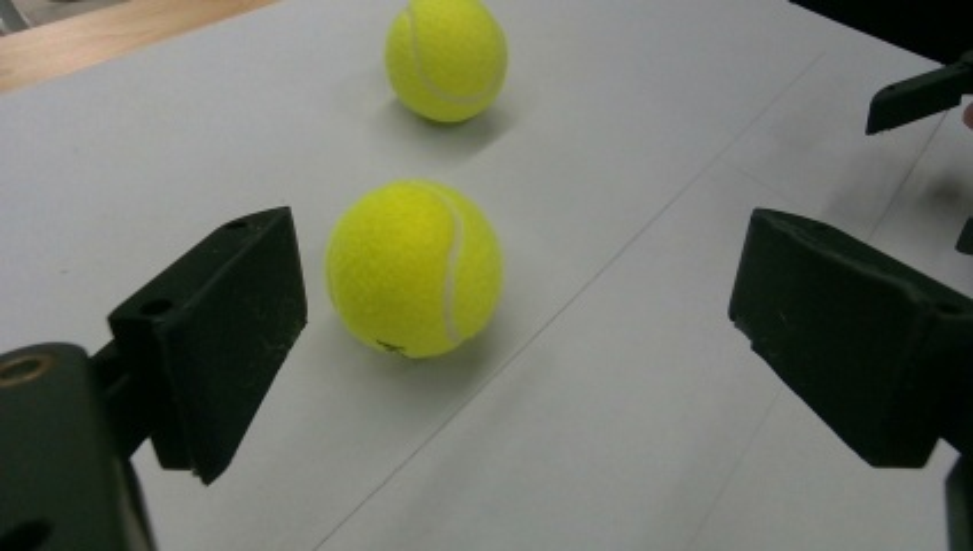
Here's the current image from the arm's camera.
width of the tennis ball near (414, 262) in scene: 0.061m
the tennis ball near (414, 262) z-depth: 0.159m
